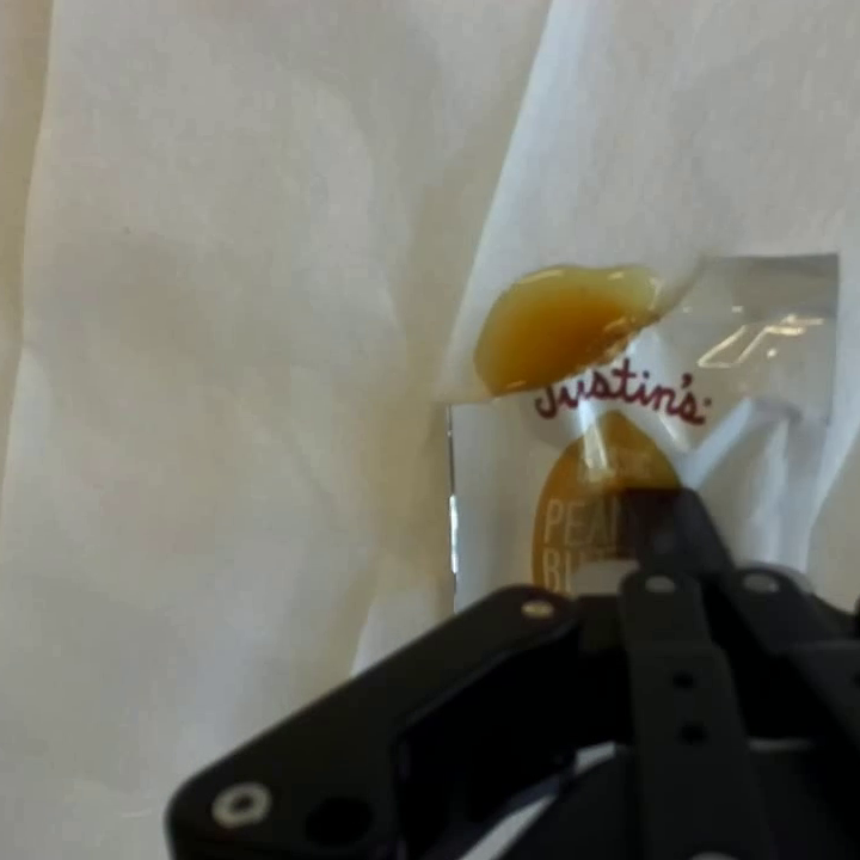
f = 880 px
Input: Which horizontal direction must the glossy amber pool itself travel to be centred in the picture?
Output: Left
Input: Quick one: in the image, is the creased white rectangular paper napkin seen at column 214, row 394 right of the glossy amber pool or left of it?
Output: Left
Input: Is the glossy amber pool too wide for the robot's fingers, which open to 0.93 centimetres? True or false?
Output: True
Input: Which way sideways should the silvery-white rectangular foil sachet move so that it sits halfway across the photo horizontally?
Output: Left
